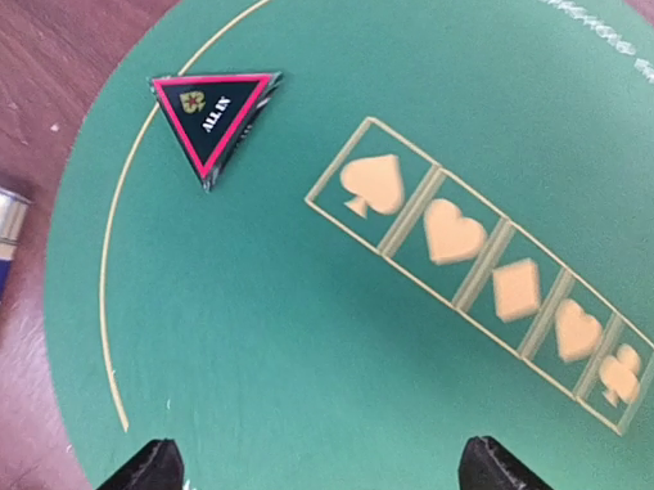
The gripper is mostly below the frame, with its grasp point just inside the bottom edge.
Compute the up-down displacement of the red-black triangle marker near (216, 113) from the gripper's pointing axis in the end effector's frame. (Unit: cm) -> up: 5.9 cm
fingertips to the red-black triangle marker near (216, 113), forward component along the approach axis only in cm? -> roughly 14.4 cm
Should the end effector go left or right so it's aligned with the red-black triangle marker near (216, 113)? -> left
